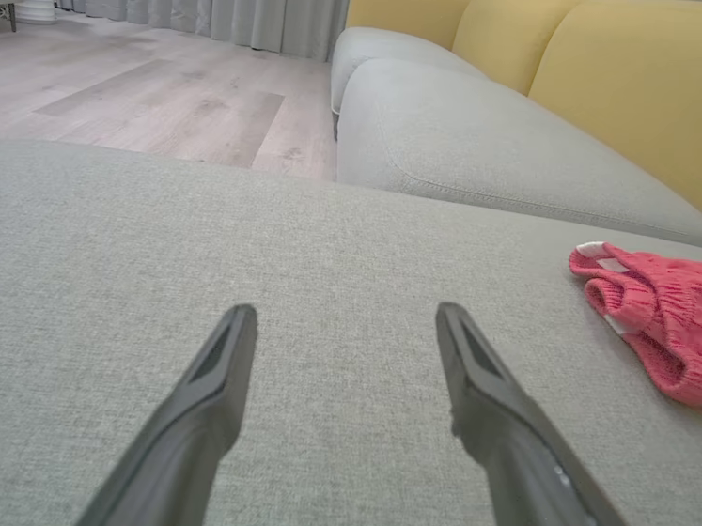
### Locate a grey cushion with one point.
column 23, row 347

